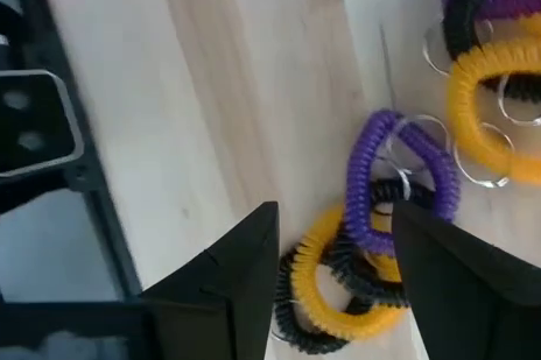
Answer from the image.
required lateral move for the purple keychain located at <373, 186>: right
